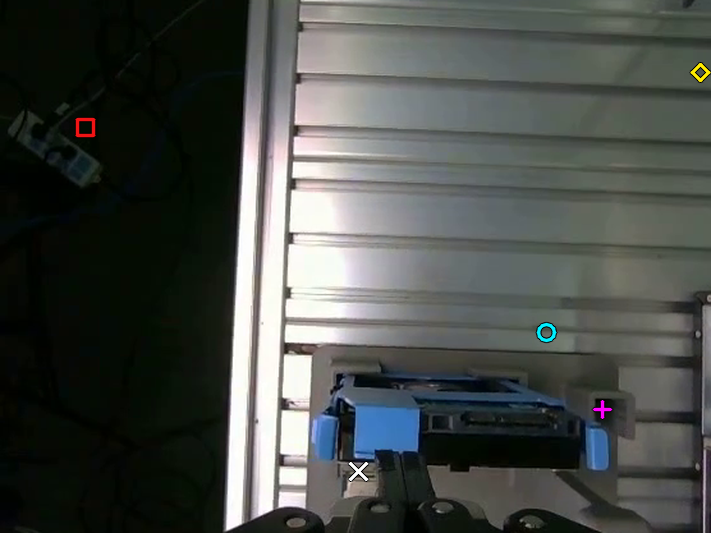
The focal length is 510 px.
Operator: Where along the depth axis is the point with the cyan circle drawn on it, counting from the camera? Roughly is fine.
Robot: around 36 cm
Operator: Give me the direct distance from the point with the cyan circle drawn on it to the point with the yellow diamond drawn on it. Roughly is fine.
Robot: around 23 cm
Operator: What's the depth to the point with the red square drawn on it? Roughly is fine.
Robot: around 122 cm
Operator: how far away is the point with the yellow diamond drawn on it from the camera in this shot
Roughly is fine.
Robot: around 37 cm
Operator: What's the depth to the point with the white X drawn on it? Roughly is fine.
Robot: around 34 cm
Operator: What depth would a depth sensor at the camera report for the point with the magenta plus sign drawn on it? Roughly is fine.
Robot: around 33 cm
